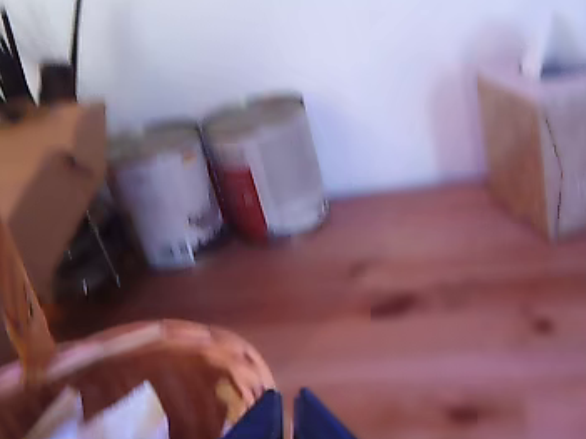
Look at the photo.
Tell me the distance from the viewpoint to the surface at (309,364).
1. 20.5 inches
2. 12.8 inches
1. 20.5 inches

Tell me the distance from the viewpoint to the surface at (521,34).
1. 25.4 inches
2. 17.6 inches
1. 25.4 inches

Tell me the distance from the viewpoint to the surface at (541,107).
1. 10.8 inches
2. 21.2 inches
2. 21.2 inches

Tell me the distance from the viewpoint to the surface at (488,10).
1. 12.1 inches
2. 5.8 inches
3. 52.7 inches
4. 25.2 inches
4. 25.2 inches

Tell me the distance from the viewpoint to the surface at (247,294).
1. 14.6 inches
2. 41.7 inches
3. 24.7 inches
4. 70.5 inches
3. 24.7 inches

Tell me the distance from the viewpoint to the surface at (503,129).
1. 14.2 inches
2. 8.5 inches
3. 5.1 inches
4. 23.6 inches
4. 23.6 inches

